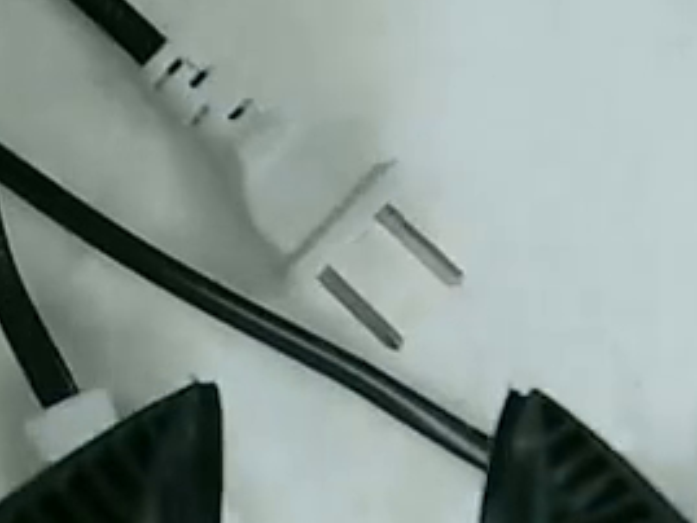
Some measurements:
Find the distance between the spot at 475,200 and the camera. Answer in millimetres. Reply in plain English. The spot at 475,200 sits 179 mm from the camera.
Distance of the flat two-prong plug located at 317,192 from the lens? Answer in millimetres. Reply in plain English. The flat two-prong plug located at 317,192 has a depth from the camera of 173 mm.
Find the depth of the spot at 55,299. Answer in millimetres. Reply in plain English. From the lens, the spot at 55,299 is about 164 mm away.
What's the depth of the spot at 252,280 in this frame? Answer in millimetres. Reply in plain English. In camera coordinates, the spot at 252,280 has a depth of 171 mm.
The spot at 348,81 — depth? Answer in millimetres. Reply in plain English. The distance between the lens and the spot at 348,81 is 175 mm.
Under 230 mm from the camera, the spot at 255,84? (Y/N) Y
